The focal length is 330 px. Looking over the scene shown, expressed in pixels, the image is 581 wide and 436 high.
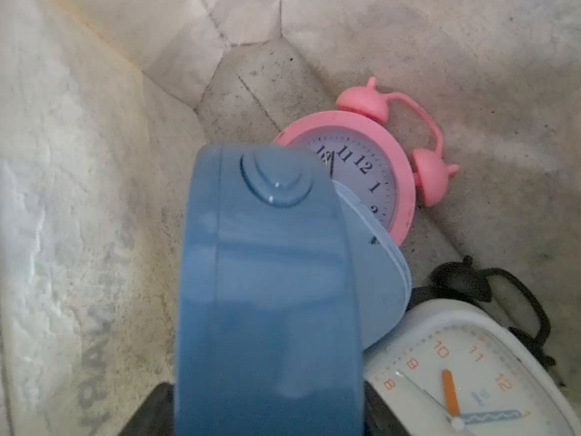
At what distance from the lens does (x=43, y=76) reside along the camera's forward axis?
10.6 centimetres

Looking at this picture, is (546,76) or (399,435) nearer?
(399,435)

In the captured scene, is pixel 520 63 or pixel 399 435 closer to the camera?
pixel 399 435

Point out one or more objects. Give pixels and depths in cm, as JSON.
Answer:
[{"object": "white square clock", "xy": [482, 407], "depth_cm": 17.5}, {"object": "pink twin-bell clock", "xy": [358, 168], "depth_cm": 22.2}, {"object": "blue alarm clock", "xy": [259, 324], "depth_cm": 7.1}]

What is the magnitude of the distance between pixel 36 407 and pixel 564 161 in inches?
9.61

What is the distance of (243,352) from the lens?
7.0 centimetres

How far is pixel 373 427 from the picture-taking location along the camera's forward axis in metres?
0.08

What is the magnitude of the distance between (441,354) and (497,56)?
147mm

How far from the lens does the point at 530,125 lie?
192mm

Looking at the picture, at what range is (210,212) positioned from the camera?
0.08m

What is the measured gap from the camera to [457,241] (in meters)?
0.25

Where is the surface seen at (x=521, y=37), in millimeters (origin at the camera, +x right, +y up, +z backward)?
(111, 82, -170)

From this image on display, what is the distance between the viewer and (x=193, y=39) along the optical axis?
8.23 inches

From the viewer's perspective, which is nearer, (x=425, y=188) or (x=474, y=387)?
(x=474, y=387)

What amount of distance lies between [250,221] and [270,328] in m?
0.02

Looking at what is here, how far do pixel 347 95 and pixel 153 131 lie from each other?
12.8cm

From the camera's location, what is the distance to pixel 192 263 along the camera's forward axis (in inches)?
2.79

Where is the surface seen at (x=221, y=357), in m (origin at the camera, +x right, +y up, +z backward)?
(-0.015, -0.027, -0.069)
